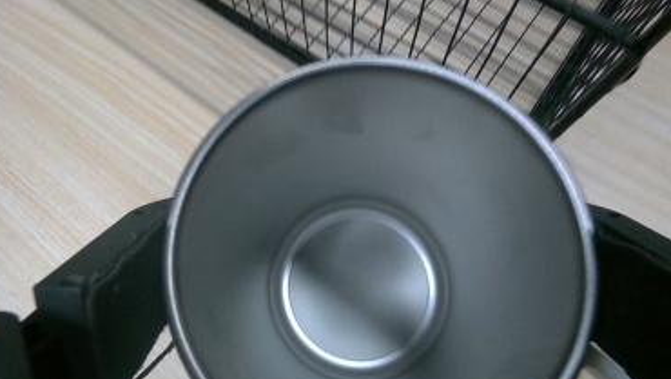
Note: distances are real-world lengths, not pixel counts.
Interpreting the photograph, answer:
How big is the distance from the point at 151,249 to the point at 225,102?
0.492ft

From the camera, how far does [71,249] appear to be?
0.183 meters

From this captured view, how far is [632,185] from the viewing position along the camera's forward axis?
191 millimetres

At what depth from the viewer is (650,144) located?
0.651 ft

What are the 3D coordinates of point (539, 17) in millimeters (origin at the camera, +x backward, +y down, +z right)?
(-220, -97, 114)

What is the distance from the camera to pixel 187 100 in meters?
0.209

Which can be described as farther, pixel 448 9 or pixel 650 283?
pixel 448 9

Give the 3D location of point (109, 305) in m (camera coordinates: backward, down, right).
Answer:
(-0.060, 0.018, -0.035)

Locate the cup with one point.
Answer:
(381,243)

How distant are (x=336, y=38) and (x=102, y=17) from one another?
0.460ft

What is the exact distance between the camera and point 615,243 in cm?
7.0

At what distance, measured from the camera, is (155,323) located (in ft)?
0.247

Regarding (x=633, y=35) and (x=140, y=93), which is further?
(x=140, y=93)

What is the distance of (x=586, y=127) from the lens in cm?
20.2

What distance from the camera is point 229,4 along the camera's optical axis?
0.228 metres

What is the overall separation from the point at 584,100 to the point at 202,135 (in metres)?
0.166

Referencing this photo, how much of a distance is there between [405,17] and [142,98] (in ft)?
0.496

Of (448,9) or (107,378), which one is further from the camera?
(448,9)
